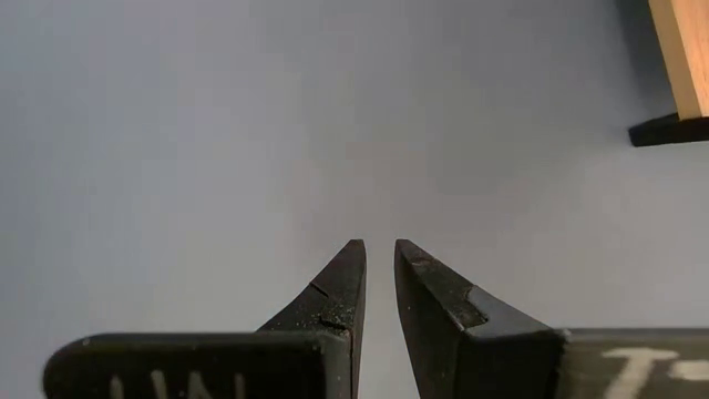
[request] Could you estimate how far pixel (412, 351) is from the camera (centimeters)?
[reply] 8.6 centimeters
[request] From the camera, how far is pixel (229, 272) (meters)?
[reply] 0.235 meters
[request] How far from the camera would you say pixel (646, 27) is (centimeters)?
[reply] 20.2 centimeters
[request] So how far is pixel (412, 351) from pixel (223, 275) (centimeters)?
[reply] 18.1 centimeters
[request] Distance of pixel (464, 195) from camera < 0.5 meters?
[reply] yes
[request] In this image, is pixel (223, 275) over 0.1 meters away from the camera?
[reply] yes
